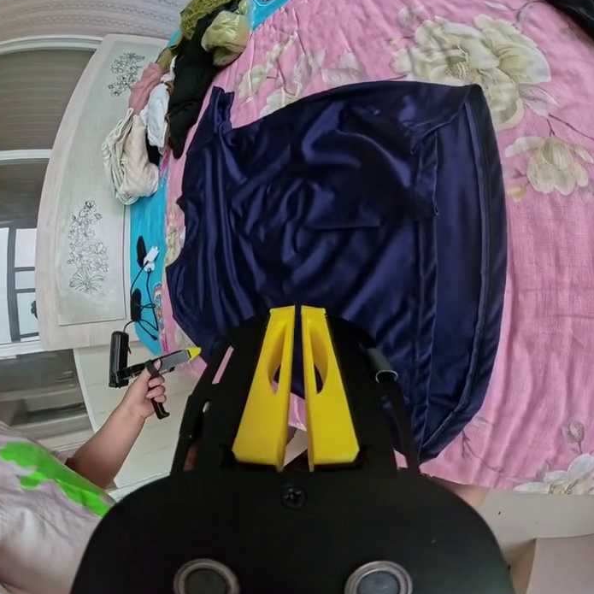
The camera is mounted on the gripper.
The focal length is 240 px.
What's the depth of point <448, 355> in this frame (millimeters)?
193 mm.

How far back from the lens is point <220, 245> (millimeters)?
416 mm.

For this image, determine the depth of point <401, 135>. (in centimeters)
20.7 cm.

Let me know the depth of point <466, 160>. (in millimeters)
171 mm.

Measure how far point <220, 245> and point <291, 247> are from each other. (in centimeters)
16.6 cm.

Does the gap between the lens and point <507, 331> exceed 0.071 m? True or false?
True.

